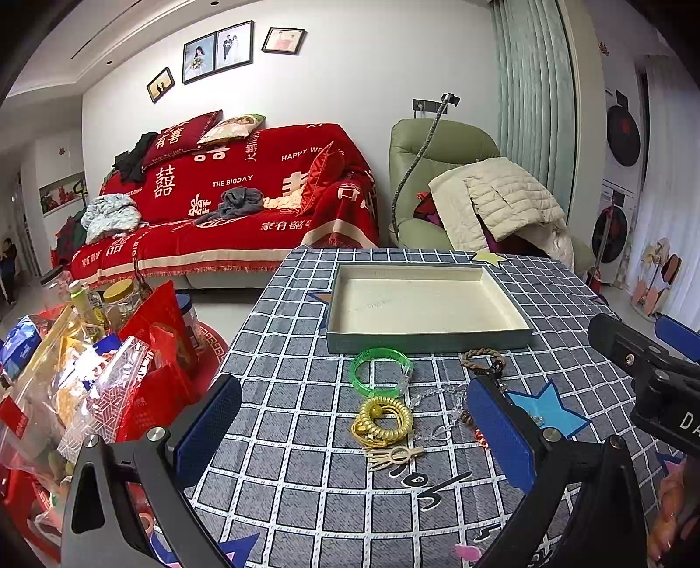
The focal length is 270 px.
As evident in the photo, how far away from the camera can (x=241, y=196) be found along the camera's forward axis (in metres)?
1.382

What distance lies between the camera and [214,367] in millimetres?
586

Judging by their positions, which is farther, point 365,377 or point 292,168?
point 292,168

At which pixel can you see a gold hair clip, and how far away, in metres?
(394, 457), 0.218 metres

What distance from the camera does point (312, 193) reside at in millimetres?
1231

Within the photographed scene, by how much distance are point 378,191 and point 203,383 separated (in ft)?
5.696

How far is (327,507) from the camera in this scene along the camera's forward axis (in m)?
0.178

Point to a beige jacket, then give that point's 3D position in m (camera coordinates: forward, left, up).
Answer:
(481, 197), at (0.813, -0.447, 0.353)

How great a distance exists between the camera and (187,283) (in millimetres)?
1337

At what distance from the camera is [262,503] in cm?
17.6

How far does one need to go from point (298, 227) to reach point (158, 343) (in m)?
0.895

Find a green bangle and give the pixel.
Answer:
(382, 372)

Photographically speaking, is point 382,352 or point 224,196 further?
point 224,196

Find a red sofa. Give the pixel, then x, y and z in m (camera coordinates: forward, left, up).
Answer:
(228, 210), at (1.343, 0.700, 0.498)

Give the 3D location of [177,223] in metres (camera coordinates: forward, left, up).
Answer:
(1.424, 1.131, 0.487)

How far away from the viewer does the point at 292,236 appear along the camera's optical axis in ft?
3.808

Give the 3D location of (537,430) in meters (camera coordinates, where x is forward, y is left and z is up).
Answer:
(0.063, -0.058, -0.042)

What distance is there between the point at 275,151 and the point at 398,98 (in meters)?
0.955

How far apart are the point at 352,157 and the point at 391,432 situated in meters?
1.718

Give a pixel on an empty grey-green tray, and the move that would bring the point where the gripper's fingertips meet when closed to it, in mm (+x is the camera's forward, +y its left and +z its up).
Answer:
(429, 342), offset (201, -97, -20)

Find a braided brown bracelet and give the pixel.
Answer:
(481,356)

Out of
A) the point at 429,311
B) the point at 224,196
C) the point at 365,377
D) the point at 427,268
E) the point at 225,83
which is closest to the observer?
the point at 365,377

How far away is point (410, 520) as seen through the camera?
6.47 inches
